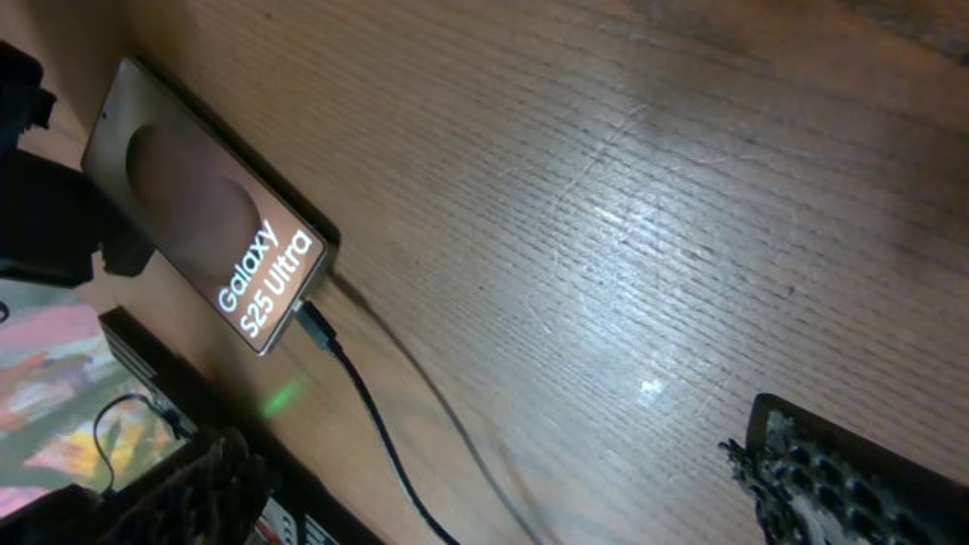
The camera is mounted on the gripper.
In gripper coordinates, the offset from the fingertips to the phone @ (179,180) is 161 mm left, 7 mm up and 183 mm forward.
